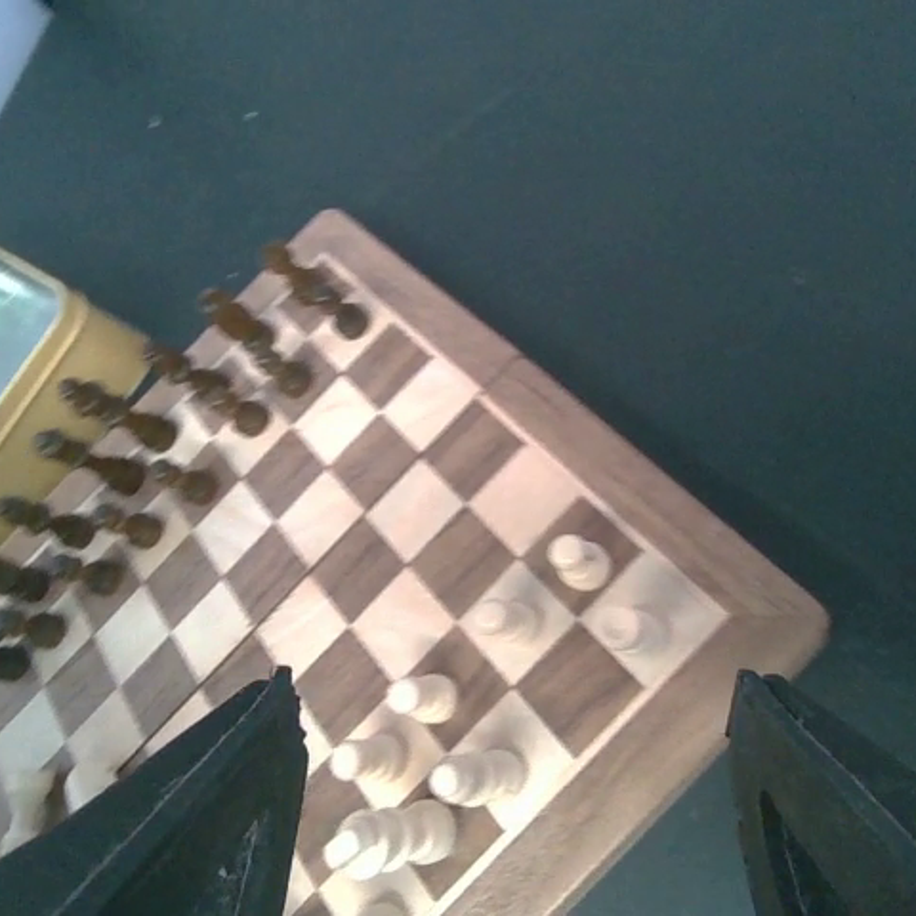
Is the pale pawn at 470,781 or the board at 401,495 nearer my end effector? That's the pale pawn.
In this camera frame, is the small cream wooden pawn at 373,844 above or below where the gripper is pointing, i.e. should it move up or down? Go down to aim at the small cream wooden pawn at 373,844.
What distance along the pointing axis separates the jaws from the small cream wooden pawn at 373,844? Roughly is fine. 6 cm along the approach axis.
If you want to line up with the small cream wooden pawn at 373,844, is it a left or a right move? The answer is left.
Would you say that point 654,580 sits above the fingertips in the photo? Yes.
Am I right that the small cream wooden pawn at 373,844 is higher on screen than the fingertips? No.
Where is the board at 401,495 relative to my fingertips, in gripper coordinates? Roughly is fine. In the gripper frame, the offset from the fingertips to the board at 401,495 is 4 cm left, 6 cm down and 18 cm forward.
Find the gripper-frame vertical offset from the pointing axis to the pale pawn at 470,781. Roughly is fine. The up/down offset of the pale pawn at 470,781 from the tool axis, in the gripper's frame, is 10 cm down.
